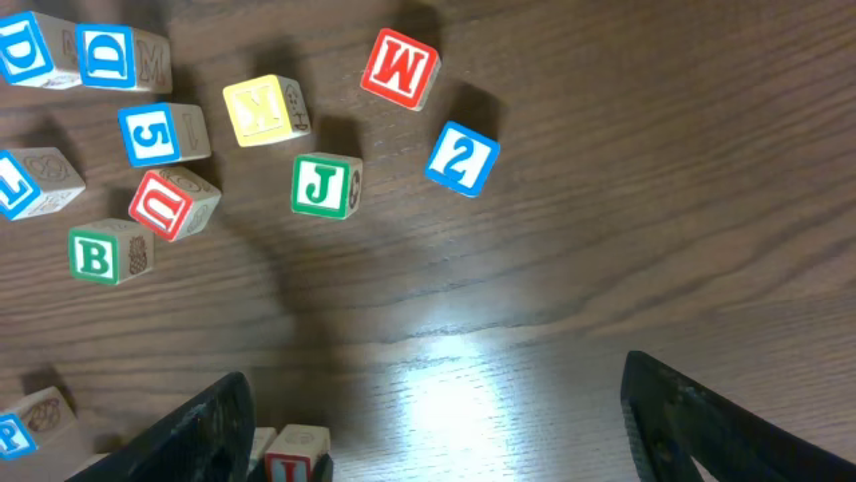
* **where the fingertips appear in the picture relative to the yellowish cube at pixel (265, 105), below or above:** Below
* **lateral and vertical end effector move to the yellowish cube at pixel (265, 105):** Left 8.1 cm and up 4.2 cm
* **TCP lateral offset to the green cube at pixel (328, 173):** Left 5.0 cm
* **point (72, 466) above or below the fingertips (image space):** Below
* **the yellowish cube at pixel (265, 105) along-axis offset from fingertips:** 15.4 cm
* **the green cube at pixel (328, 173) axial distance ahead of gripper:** 14.5 cm
